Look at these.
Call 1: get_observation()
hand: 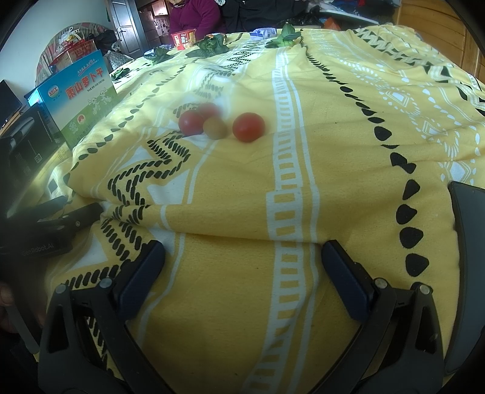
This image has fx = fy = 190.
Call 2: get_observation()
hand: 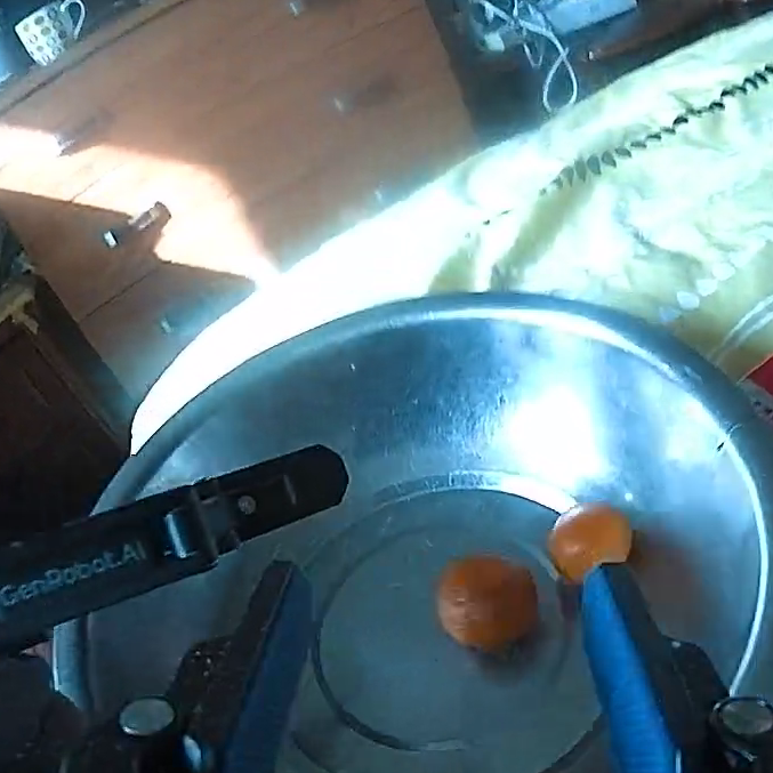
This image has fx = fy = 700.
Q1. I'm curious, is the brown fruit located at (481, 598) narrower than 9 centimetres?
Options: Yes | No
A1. Yes

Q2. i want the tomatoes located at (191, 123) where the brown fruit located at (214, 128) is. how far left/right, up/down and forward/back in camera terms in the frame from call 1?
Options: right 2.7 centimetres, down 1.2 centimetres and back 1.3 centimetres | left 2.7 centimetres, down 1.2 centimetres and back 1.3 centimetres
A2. right 2.7 centimetres, down 1.2 centimetres and back 1.3 centimetres

